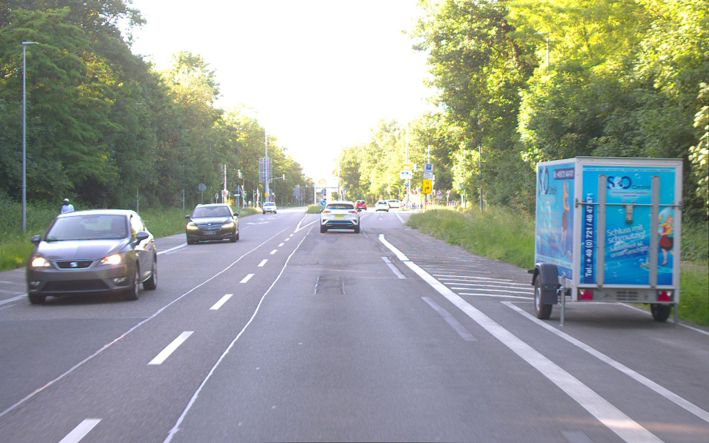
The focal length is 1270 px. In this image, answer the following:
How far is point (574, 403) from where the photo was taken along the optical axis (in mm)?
9635

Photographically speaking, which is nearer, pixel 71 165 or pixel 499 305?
pixel 499 305

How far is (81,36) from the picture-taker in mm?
70865

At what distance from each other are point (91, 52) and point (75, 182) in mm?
13096

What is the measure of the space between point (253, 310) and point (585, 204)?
491 cm

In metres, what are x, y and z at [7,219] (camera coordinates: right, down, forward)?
(-13.63, 0.09, 50.00)

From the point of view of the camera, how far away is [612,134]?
43.3 meters

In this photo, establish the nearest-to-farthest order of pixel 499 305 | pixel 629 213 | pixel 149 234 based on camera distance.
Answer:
pixel 629 213 → pixel 499 305 → pixel 149 234

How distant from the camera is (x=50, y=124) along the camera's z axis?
62.3 meters

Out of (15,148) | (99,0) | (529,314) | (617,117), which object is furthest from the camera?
(99,0)

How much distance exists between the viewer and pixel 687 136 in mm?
33698

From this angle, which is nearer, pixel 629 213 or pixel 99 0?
pixel 629 213

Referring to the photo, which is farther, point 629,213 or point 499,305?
point 499,305

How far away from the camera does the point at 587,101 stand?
1705 inches

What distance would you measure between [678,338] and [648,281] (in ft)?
3.41

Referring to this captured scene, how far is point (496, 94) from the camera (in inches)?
2810

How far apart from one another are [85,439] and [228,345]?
521 cm

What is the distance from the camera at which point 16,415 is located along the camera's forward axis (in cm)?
924

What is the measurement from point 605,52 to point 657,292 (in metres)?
32.5

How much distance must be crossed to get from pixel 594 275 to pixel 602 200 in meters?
0.92

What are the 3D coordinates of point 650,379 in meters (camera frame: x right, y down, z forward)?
(2.61, 1.41, 11.06)

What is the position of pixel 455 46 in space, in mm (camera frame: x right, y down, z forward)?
(5841, -9558, 71339)

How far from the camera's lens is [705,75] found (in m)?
32.0
